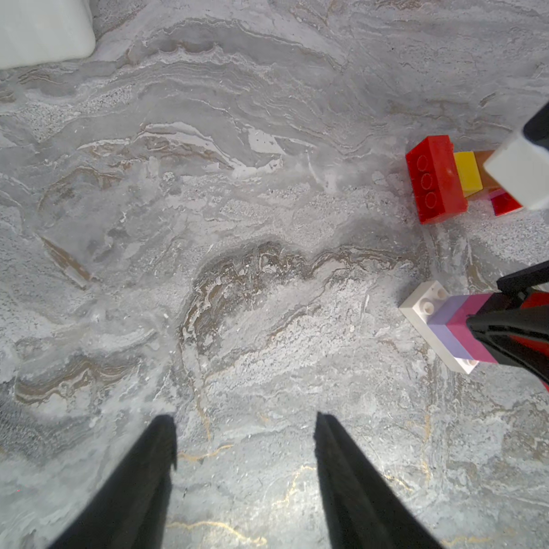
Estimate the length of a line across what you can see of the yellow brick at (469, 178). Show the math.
Actual span ≈ 3.4 cm
Endpoints: (463, 152), (473, 193)
Apparent span = √((473 - 463)² + (193 - 152)²) = 42 px
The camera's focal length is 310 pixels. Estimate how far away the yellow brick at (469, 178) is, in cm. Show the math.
Distance from the camera = focal length × actual span / apparent span = 310 × 3.4 / 42 = 25.1 cm
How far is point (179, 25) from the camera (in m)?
0.28
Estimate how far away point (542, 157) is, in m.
0.12
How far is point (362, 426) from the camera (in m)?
0.24
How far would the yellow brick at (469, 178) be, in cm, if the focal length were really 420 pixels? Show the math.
Distance from the camera = focal length × actual span / apparent span = 420 × 3.4 / 42 = 34.0 cm
